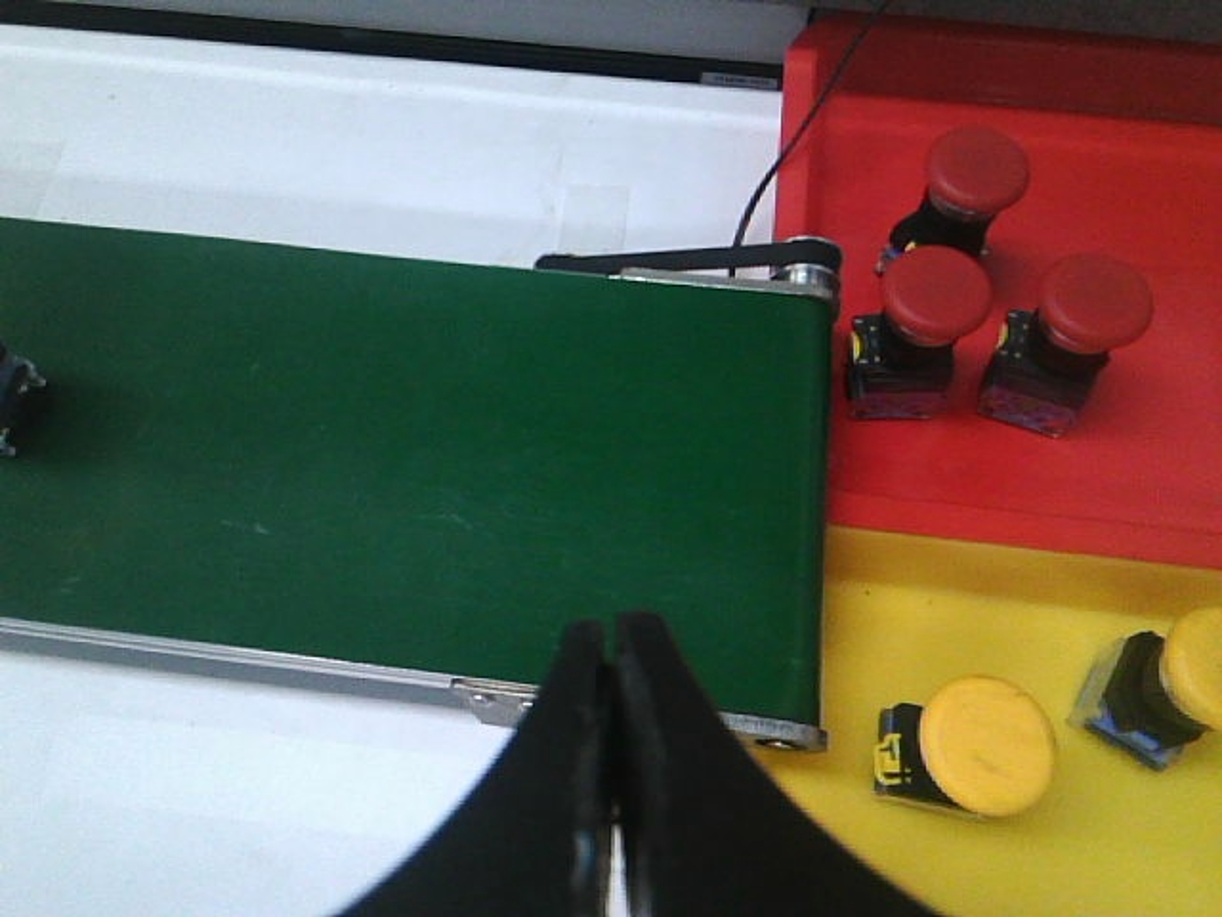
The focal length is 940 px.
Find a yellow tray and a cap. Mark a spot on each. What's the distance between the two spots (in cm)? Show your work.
Yellow tray: pixel (1121, 839), depth ≈ 32.3 cm
Cap: pixel (986, 734), depth ≈ 26.7 cm
Offset across the image ≈ 8.7 cm
Depth offset = 32.3 − 26.7 = 5.6 cm
Straight-line distance = √(offset across the image² + depth offset²) = √(8.7² + 5.6²) = 10.3 cm
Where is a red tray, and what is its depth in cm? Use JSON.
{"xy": [1114, 119], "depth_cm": 45.5}
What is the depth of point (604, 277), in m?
0.34
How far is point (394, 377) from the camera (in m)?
0.33
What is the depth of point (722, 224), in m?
0.44
